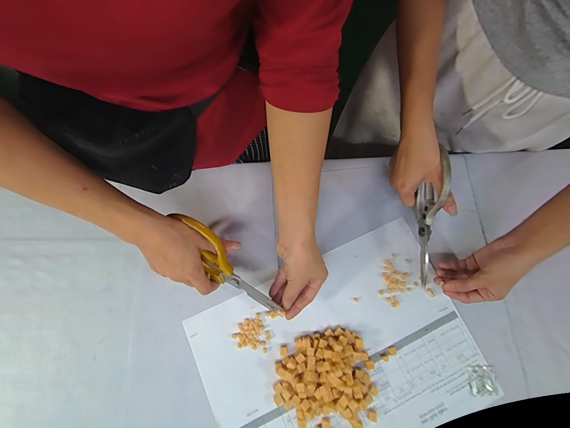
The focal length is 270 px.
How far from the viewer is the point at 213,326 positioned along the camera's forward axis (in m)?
0.40

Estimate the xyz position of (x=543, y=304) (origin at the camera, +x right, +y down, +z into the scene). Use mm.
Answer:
(432, 150, 446)

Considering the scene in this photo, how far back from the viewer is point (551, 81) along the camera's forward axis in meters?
0.32

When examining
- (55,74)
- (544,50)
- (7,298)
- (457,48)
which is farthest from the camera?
(7,298)

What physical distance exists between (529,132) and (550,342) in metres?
0.33

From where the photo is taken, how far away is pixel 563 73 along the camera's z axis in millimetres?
306

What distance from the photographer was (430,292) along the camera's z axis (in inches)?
16.89

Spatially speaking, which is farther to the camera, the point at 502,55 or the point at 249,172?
the point at 249,172

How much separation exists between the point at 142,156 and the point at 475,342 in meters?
0.54

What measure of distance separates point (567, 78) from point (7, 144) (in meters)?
0.59

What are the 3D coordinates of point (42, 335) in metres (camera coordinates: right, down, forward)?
(-0.362, 0.182, 0.400)

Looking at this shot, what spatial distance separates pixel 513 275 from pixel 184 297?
18.28 inches

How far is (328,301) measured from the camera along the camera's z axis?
1.387 feet

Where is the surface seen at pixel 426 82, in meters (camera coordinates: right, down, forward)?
(0.178, -0.166, 0.337)

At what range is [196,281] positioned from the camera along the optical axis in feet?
1.12

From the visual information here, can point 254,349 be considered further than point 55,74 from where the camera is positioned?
Yes

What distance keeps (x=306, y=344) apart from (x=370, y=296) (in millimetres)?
126

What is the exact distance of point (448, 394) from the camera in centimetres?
39.8

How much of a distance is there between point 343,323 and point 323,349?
0.179 ft

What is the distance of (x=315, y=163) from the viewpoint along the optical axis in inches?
11.81

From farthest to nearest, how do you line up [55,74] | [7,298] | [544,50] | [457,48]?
[7,298] → [457,48] → [544,50] → [55,74]

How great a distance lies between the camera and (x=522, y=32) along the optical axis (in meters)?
0.30

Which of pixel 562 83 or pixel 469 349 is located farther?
pixel 469 349
